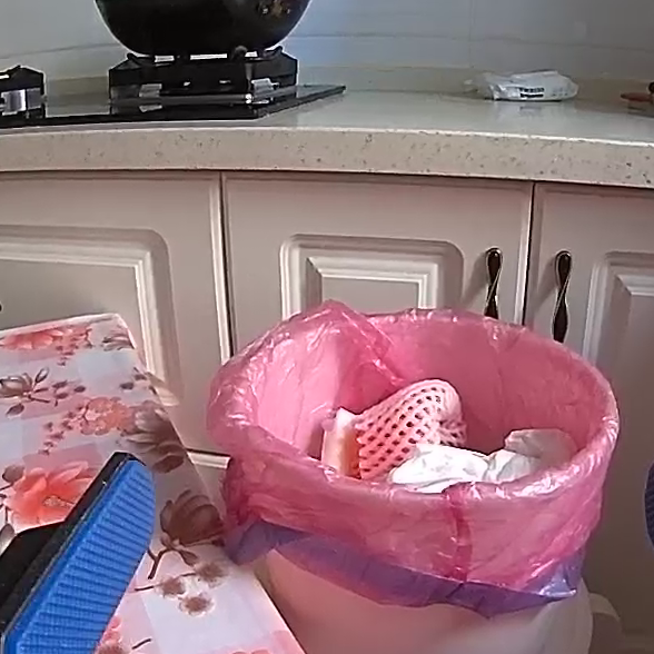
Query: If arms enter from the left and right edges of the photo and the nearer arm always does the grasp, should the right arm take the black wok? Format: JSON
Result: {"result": "no"}
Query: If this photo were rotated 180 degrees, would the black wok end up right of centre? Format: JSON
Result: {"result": "yes"}
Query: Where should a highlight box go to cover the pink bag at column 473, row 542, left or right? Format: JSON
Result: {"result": "right"}
